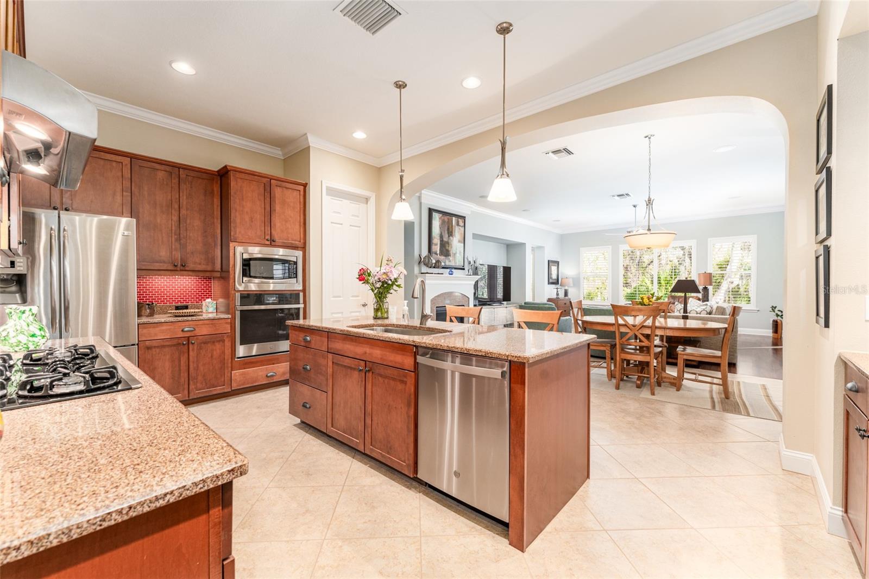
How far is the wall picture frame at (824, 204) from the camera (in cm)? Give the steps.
Endpoints: (823, 170), (823, 242)
Real size ~ 36.3 cm
Size in the image = 242 - 170 = 72 px
Focal length ~ 380 px
Depth = focal length * real size / size in the image = 380 * 36.3 / 72 = 191.6 cm
